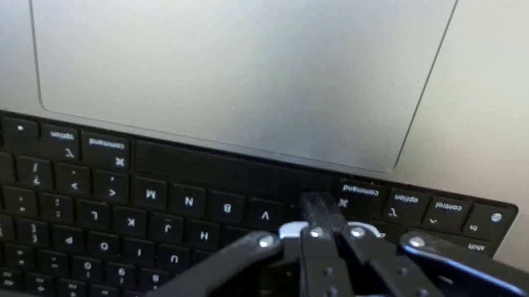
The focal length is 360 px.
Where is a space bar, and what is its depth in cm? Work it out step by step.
Pixel: (215, 169)
Edge pixels: (136, 155), (329, 190)
Apparent span = sqrt((329 - 136)^2 + (190 - 155)^2) = 196 px
Real span ≈ 9.2 cm
Distance = focal length * real span / apparent span = 360 * 9.2 / 196 = 16.9 cm
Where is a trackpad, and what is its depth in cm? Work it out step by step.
Pixel: (287, 77)
Edge pixels: (40, 85), (422, 85)
Apparent span = 422 - 40 = 382 px
Real span ≈ 16.1 cm
Distance = focal length * real span / apparent span = 360 * 16.1 / 382 = 15.2 cm
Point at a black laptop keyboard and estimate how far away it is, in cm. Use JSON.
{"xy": [88, 210], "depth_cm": 18.4}
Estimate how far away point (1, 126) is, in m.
0.169
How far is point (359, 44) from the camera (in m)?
0.139
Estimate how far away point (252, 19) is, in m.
0.139
